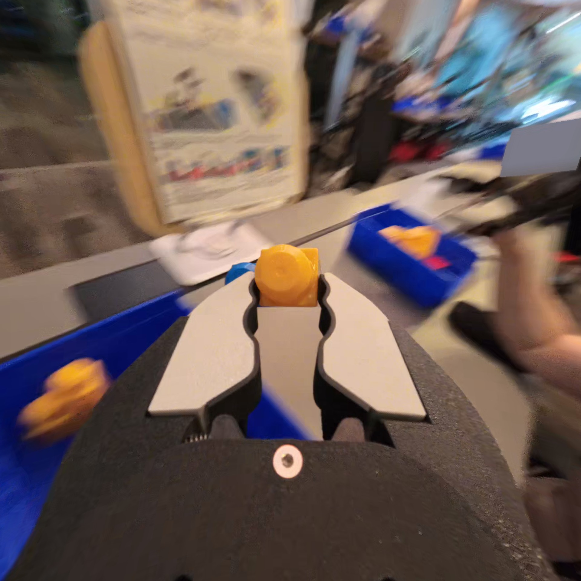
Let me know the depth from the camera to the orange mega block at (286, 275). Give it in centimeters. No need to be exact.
About 11 centimetres.
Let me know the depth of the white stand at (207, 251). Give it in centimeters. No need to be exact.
About 54 centimetres.
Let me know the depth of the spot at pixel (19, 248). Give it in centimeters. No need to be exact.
About 135 centimetres.
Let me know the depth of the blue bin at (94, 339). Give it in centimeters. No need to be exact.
About 28 centimetres.
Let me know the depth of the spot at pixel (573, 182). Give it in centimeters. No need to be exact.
About 30 centimetres.
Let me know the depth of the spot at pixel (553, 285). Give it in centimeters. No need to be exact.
About 215 centimetres.
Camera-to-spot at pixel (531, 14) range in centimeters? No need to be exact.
About 416 centimetres.
